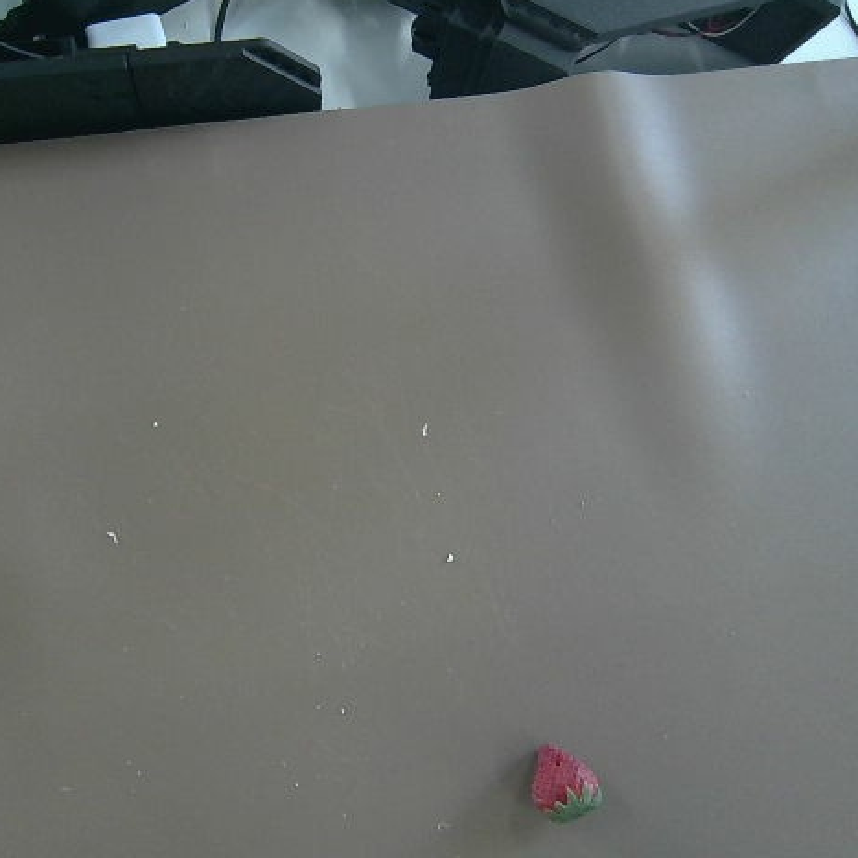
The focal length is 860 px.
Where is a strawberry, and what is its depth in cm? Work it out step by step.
Position in the image: (566, 788)
Endpoints: (539, 807), (584, 762)
Size in pixels = sqrt((584 - 539)^2 + (807 - 762)^2) = 64 px
Actual size ≈ 3.1 cm
Depth = focal length * actual size / size in pixels = 860 * 3.1 / 64 = 41.7 cm
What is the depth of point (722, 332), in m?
0.51
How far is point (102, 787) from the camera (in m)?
0.42
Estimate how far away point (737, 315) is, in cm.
51.1
